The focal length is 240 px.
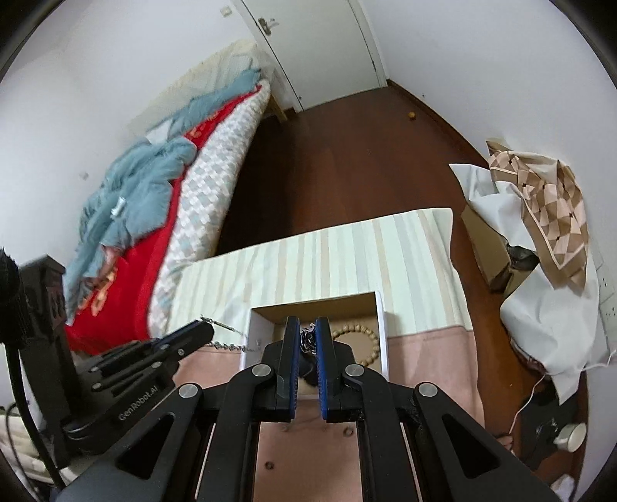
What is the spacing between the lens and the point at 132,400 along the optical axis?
85 mm

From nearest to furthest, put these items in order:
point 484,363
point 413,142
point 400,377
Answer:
1. point 400,377
2. point 484,363
3. point 413,142

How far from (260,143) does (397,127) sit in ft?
3.721

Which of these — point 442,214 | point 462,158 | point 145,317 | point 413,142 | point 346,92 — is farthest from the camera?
point 346,92

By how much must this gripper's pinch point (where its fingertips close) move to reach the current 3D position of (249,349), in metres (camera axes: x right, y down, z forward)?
(-0.078, 0.080, 0.169)

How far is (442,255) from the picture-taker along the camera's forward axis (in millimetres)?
334

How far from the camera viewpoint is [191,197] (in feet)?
2.295

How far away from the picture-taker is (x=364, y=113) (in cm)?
152.0

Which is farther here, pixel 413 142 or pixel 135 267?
pixel 413 142

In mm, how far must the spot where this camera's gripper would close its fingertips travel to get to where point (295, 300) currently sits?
259

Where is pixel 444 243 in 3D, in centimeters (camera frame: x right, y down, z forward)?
(23.4, -3.2, 35.8)

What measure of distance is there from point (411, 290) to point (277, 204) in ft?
3.526

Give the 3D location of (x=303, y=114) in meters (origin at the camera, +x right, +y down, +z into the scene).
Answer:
(-0.030, -1.366, 1.893)

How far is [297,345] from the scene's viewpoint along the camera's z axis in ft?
0.319

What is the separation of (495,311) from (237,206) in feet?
4.703

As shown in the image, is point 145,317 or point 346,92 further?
point 346,92

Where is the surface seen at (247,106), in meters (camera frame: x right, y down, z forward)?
(-0.351, -0.916, 1.155)

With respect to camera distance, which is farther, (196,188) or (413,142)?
(413,142)

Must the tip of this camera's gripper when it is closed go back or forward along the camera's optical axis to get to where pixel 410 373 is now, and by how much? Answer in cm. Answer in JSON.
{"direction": "forward", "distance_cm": 13.2}

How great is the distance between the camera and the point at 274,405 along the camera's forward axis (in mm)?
64

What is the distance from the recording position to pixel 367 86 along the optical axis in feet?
5.657

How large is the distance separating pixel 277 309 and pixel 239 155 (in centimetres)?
81.8

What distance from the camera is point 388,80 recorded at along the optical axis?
5.386ft

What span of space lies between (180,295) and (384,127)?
1504mm

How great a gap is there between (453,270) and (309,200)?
3.070 feet

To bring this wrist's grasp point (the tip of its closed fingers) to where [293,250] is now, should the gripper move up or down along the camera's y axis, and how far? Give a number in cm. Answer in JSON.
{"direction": "up", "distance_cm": 5.8}

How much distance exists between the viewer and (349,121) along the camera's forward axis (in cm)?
151.7
